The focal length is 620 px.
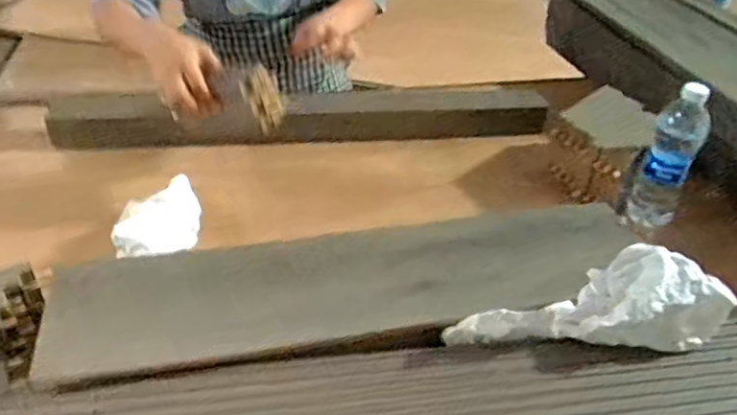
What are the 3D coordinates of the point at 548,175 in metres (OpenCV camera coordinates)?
(0.281, -0.049, 0.962)

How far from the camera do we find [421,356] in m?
0.667

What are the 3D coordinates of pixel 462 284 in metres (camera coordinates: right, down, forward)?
(0.114, 0.093, 0.753)

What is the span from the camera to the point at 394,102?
51.08 inches

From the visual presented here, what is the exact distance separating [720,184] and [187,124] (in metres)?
0.935

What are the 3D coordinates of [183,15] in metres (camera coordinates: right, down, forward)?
(-0.325, -0.338, 1.096)

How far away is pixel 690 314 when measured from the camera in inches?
26.19

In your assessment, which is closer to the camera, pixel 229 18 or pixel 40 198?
pixel 40 198

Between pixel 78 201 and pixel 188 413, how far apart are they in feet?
1.526

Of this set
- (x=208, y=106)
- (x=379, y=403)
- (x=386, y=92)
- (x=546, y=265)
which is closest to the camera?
(x=379, y=403)

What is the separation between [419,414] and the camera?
2.006 ft

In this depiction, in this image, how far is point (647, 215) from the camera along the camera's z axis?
0.950 metres

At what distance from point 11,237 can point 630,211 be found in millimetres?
926

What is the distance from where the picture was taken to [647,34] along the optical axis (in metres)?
1.269

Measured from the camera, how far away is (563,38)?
4.227ft

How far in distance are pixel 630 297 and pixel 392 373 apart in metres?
0.268

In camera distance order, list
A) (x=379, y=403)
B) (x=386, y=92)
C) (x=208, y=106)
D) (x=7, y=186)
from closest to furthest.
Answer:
(x=379, y=403) < (x=208, y=106) < (x=7, y=186) < (x=386, y=92)

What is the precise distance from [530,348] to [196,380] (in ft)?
1.162

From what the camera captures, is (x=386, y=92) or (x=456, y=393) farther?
(x=386, y=92)

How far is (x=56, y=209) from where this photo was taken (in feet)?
3.037

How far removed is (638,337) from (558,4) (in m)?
0.890

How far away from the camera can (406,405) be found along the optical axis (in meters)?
0.619

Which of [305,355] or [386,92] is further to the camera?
[386,92]
